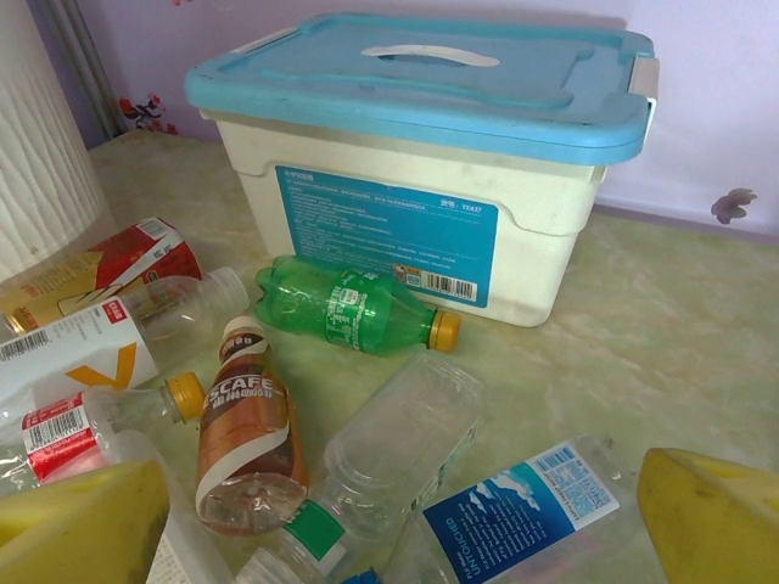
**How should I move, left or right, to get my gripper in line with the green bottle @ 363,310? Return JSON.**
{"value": "left"}

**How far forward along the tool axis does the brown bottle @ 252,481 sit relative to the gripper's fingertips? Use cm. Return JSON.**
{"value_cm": 11}

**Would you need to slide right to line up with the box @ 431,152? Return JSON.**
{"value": true}

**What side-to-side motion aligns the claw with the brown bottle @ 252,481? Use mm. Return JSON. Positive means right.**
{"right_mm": -73}

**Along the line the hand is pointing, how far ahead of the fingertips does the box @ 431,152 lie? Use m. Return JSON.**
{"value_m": 0.25}

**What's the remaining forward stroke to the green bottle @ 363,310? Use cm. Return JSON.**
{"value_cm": 23}

